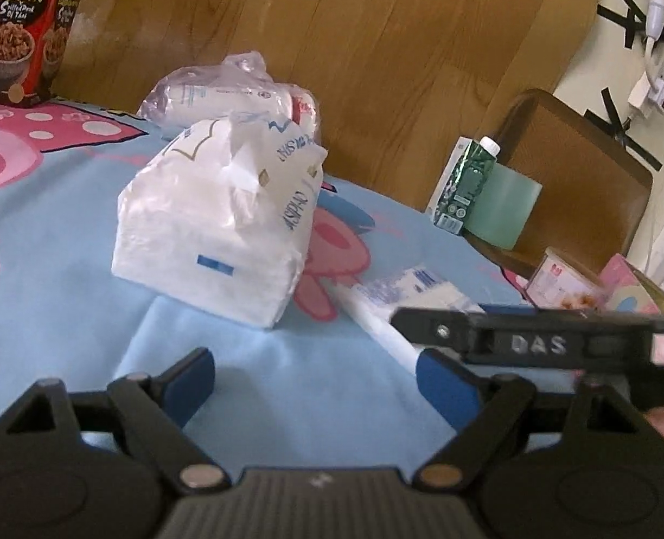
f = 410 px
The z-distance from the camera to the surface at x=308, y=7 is 44.2 centimetres.
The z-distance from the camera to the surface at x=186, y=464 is 6.2 centimetres.
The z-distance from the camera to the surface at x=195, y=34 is 45.3 centimetres.
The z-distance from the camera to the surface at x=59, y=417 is 6.9 centimetres.
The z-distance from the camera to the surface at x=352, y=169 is 54.5 centimetres.
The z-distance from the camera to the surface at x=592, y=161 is 53.1 centimetres.
